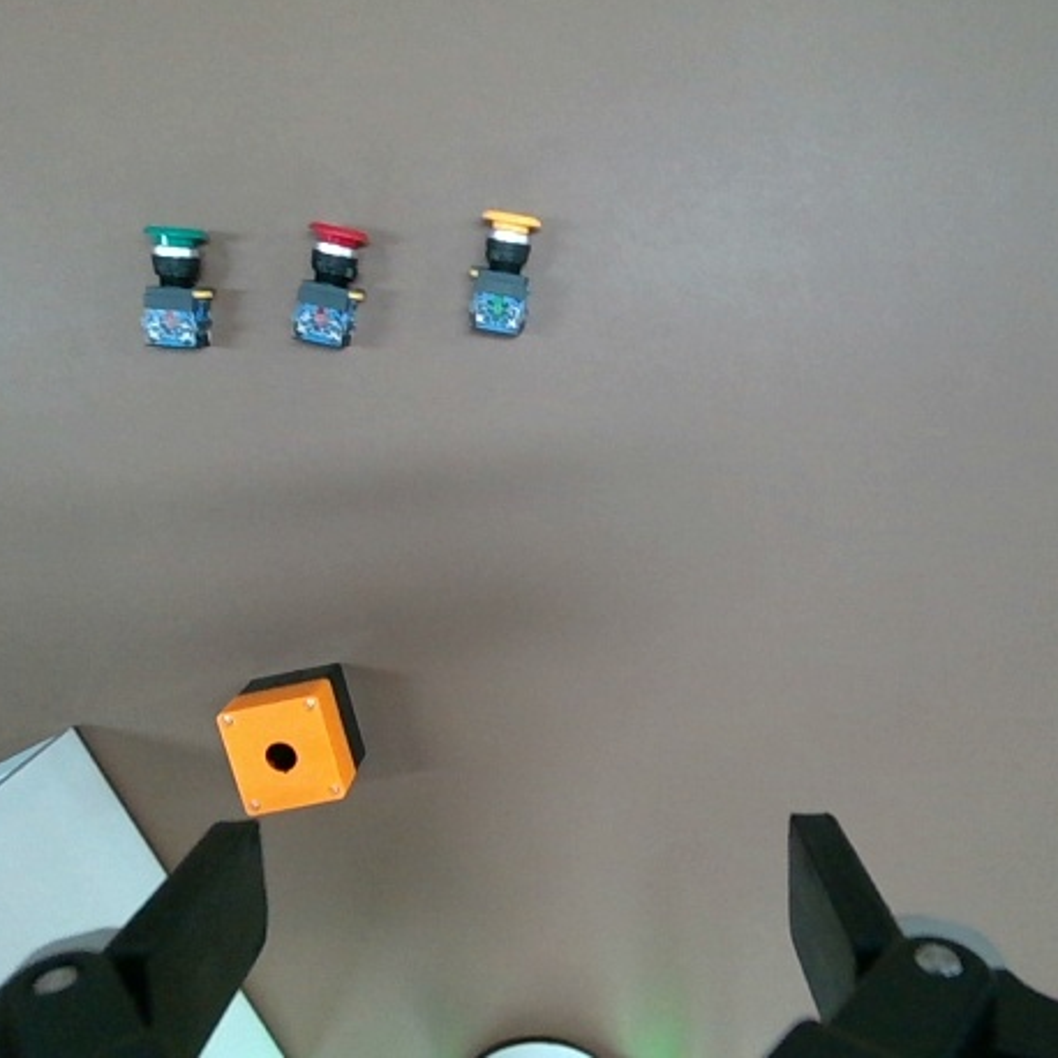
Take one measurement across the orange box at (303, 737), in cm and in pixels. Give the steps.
Physical span ≈ 8.9 cm
Endpoints: (226, 757), (356, 725)
Apparent span = √((356 − 226)² + (757 − 725)²) = 134 px
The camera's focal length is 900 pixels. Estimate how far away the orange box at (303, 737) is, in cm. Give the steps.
Depth = focal length × physical span ÷ apparent span = 900 × 8.9 ÷ 134 = 59.8 cm
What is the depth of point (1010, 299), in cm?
61.2
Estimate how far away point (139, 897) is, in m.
0.645
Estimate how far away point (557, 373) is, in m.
0.622
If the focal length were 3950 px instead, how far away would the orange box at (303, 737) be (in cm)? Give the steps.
Depth = focal length × physical span ÷ apparent span = 3950 × 8.9 ÷ 134 = 262.4 cm
